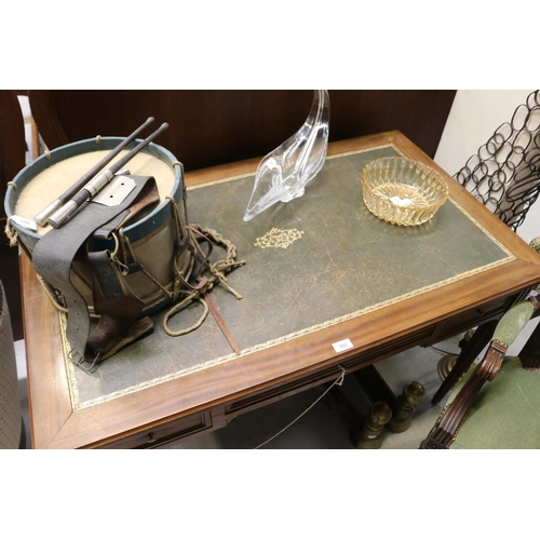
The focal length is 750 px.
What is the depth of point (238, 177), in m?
2.013
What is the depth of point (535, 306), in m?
1.799
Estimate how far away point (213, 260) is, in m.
1.784
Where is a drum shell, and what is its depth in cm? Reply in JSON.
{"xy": [138, 232], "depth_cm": 150.1}
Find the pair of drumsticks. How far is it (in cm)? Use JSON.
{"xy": [93, 180], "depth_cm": 155.0}
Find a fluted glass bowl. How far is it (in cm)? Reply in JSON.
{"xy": [403, 190], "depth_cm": 203.2}
